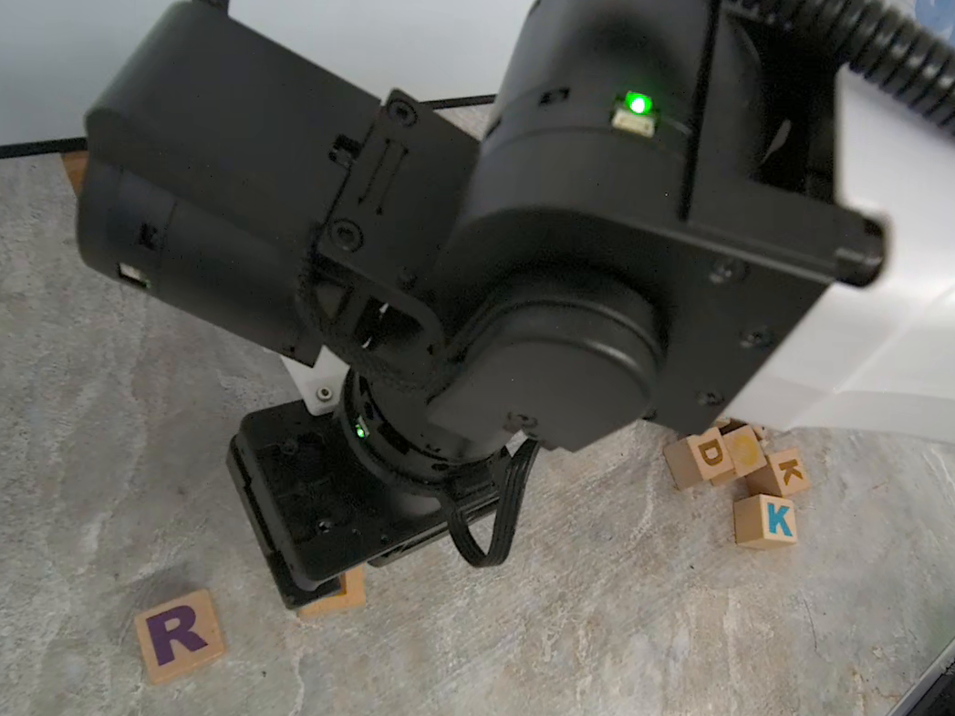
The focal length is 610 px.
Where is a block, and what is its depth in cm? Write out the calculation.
Pixel: (178, 627)
Edges: (166, 603), (192, 670)
Span in the image = √((192 - 166)² + (670 - 603)²) = 72 px
Actual span ≈ 2.9 cm
Depth = focal length × actual span / span in the image = 610 × 2.9 / 72 = 24.6 cm
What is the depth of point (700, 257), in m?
0.097
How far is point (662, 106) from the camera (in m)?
0.104
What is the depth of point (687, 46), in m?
0.111
